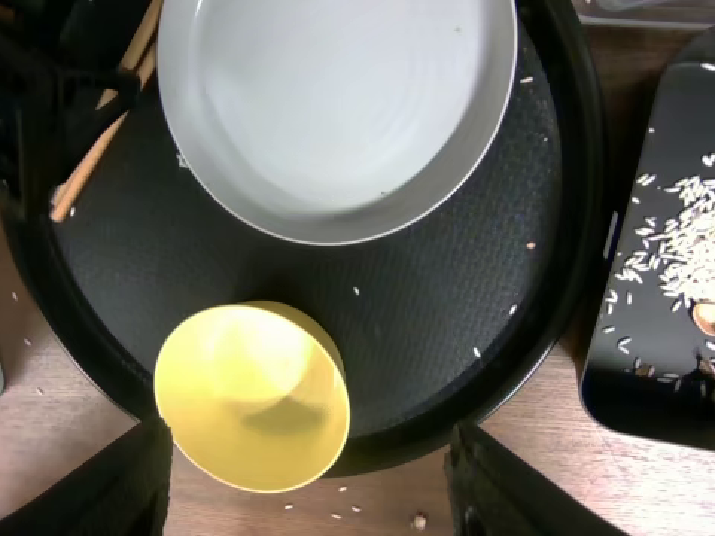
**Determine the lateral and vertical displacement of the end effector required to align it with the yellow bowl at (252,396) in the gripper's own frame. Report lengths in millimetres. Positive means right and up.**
-37, -142

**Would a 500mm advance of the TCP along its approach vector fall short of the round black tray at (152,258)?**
nope

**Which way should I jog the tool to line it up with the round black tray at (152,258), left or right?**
left

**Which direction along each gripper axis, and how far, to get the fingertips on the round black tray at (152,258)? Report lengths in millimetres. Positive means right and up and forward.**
-105, -59, 226

